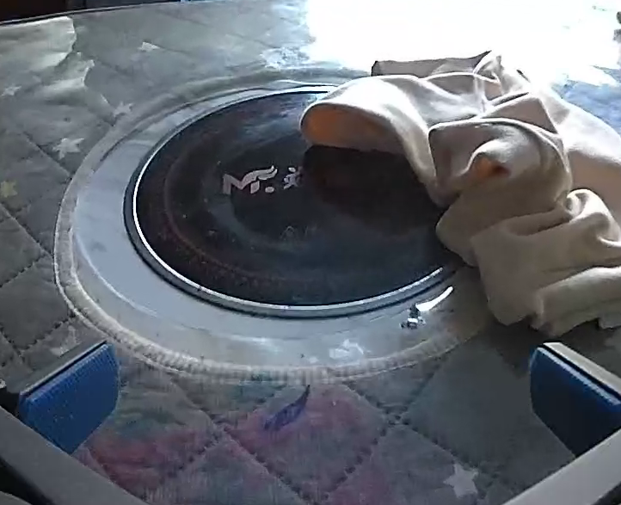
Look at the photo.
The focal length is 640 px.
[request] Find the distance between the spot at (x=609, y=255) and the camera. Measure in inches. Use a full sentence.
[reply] The camera sees the spot at (x=609, y=255) at a depth of 11.8 in.
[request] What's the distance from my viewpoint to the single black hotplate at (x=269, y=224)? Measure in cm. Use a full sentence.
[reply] In this image, the depth of the single black hotplate at (x=269, y=224) is roughly 36.4 cm.
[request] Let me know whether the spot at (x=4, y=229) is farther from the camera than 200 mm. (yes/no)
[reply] Yes.
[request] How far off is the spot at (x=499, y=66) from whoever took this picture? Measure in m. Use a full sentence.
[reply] Measured from the camera, the spot at (x=499, y=66) is 0.450 m away.
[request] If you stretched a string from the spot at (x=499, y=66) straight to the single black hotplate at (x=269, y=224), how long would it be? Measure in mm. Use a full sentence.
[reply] Between the spot at (x=499, y=66) and the single black hotplate at (x=269, y=224), the distance is 222 mm.
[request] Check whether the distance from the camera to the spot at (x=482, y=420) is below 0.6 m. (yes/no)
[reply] Yes.
